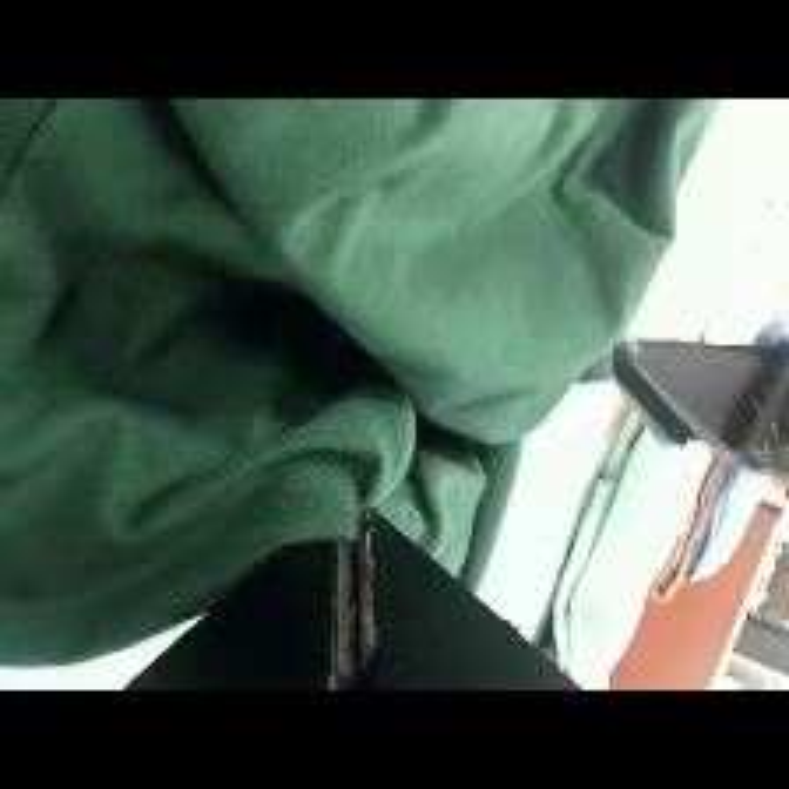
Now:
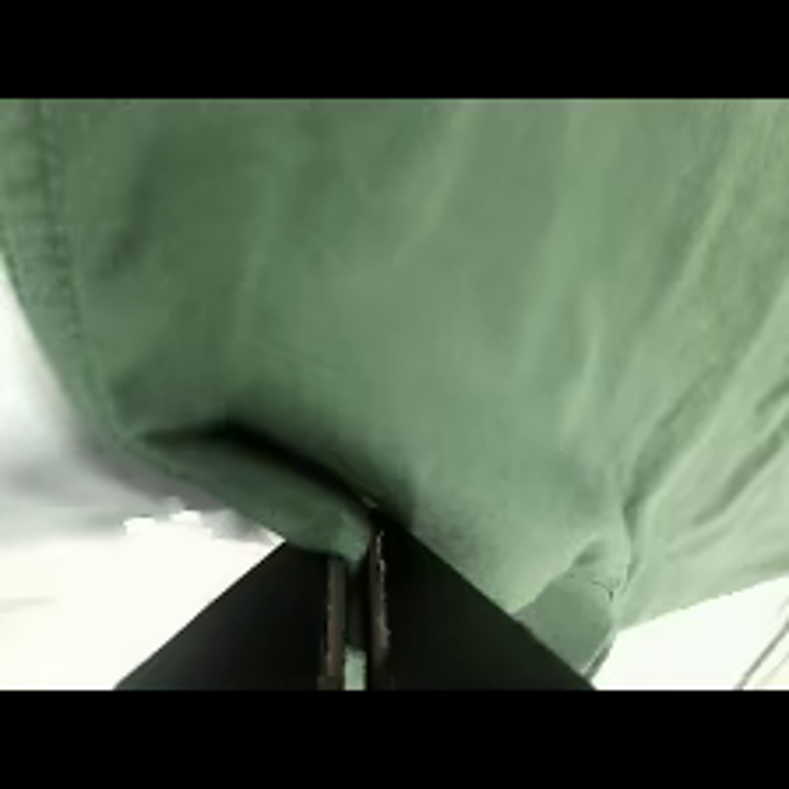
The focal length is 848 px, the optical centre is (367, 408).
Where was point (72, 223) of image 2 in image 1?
out of view
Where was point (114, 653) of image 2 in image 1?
out of view
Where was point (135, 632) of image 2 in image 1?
out of view
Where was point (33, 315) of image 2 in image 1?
out of view
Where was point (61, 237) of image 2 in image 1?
out of view
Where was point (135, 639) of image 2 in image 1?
out of view
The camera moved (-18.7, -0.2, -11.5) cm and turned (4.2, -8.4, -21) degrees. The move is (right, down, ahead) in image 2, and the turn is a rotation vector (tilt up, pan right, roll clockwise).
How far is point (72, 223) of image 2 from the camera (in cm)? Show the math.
Same point in image 1: out of view, so can't triangulate
Depth ≈ 9.8 cm
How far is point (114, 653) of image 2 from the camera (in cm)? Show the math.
Same point in image 1: out of view, so can't triangulate
Depth ≈ 14.7 cm
